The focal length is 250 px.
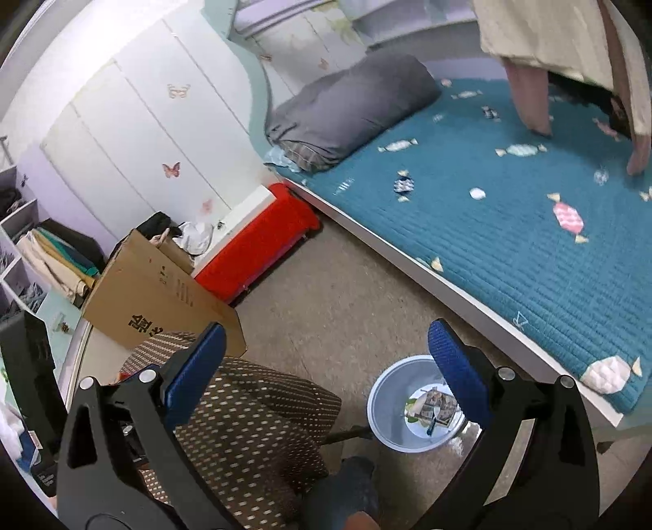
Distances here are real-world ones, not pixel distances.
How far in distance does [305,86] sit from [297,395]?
170.4 cm

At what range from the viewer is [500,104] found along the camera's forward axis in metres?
0.759

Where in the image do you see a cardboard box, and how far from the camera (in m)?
(159,294), 0.931 m

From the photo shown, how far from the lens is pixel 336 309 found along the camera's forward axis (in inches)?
44.70

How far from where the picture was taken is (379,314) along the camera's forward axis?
3.297 ft

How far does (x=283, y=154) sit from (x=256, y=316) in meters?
0.960

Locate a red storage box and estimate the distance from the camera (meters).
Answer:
(261, 241), 1.420 meters

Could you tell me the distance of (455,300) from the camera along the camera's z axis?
505 millimetres

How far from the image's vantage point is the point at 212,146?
1.376m

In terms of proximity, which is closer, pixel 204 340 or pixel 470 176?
pixel 204 340

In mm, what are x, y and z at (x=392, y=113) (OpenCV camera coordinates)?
(305, -652, 1033)

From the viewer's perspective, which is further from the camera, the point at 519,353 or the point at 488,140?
the point at 488,140

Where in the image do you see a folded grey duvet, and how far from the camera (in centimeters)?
[355,106], 99.4 centimeters

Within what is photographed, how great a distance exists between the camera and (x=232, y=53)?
1.132m

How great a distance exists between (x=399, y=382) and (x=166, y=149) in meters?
1.694

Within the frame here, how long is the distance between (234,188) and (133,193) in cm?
71.3

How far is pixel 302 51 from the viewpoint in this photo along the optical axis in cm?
130.3

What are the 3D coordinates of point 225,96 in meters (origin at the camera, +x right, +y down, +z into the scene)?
(-0.639, -0.968, 1.262)

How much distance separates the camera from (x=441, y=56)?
1.086 meters

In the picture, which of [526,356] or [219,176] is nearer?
[526,356]
